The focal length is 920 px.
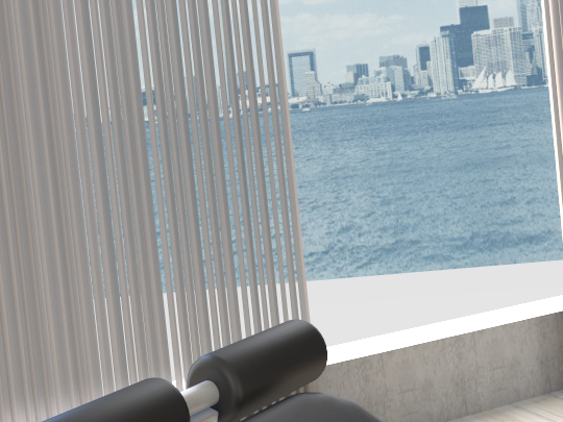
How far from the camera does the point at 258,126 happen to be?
2.58m

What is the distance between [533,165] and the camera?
31.0 meters

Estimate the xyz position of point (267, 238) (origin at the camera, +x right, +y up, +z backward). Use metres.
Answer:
(-0.04, -0.07, -2.58)

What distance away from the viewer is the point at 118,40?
2394 mm

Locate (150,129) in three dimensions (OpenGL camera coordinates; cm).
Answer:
(-34, 21, -244)

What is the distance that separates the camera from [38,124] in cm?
237

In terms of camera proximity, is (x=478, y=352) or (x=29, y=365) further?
(x=478, y=352)

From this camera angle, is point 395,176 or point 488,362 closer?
point 488,362

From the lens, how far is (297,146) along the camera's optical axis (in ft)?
105

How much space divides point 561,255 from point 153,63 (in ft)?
100.0

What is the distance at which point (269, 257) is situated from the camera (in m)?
2.59

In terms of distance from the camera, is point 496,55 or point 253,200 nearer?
point 253,200

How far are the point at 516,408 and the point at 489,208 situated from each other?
2910cm

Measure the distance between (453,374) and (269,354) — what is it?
194cm

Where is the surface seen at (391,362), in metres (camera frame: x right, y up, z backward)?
(0.34, -0.46, -2.85)

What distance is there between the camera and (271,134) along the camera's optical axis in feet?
105

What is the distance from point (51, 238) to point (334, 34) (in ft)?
97.4

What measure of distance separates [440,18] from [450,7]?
50 centimetres

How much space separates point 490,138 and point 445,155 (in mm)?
1639

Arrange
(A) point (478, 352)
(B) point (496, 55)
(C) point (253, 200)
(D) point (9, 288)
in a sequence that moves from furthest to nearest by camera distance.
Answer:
(B) point (496, 55) > (A) point (478, 352) > (C) point (253, 200) > (D) point (9, 288)

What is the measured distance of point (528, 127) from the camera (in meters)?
30.9

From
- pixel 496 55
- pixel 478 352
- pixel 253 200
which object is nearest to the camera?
pixel 253 200

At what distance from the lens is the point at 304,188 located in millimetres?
32167
